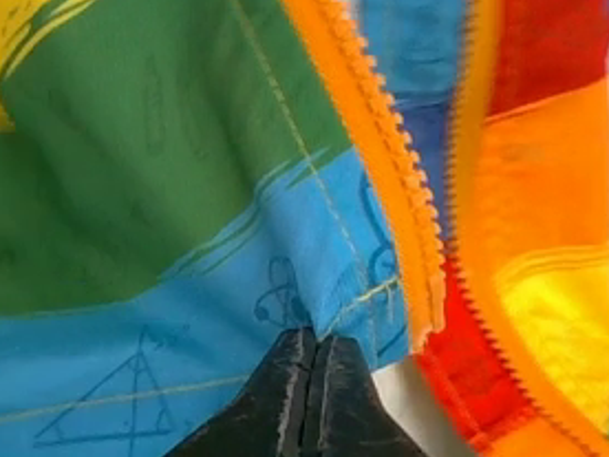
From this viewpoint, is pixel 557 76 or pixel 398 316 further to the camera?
pixel 557 76

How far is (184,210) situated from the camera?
17.5 cm

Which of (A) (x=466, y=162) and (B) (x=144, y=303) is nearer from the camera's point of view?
(B) (x=144, y=303)

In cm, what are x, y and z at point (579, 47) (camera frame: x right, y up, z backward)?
(7.6, 5.0, -23.6)

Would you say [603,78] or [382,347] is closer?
[382,347]

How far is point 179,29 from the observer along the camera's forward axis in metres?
0.169

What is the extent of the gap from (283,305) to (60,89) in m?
0.064

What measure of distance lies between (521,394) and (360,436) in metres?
0.164

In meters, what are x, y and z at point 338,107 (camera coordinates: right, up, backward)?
(0.006, 0.022, -0.157)

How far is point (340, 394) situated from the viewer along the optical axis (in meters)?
0.111

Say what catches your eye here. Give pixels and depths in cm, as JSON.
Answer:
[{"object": "orange zipper teeth", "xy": [327, 29], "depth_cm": 15.7}]

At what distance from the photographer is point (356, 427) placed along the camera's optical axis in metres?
0.099

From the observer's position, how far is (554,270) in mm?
262

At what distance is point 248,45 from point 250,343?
0.202ft

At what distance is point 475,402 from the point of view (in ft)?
0.804

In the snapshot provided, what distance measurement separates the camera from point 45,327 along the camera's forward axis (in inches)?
8.25

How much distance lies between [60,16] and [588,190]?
0.158m

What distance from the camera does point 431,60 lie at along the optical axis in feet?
0.745
